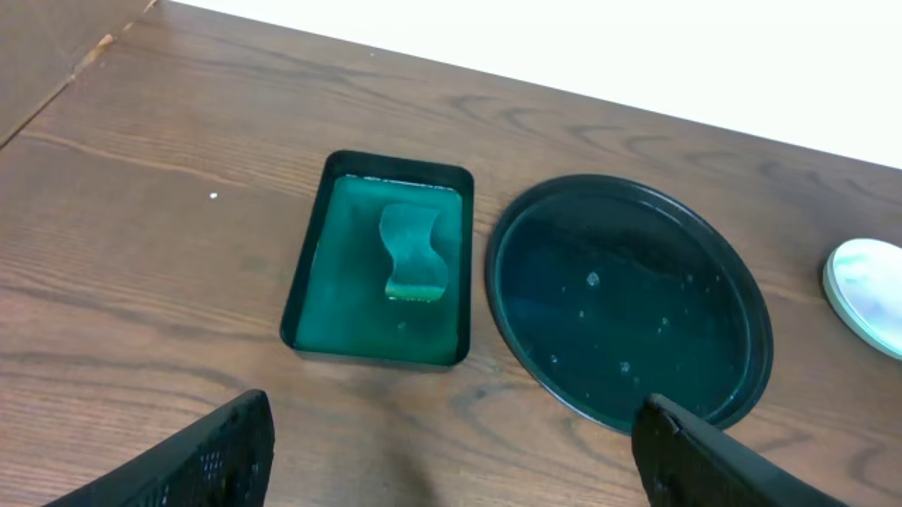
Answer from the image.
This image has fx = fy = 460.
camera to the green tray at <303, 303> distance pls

19.5 inches from the camera.

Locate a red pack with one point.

I can't tell, because I don't see any red pack.

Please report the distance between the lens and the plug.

No plug in view, so I can't say.

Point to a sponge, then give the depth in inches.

<413, 254>, 20.6 inches

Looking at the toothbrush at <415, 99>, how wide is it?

I can't answer that: there isn't a toothbrush in the photo.

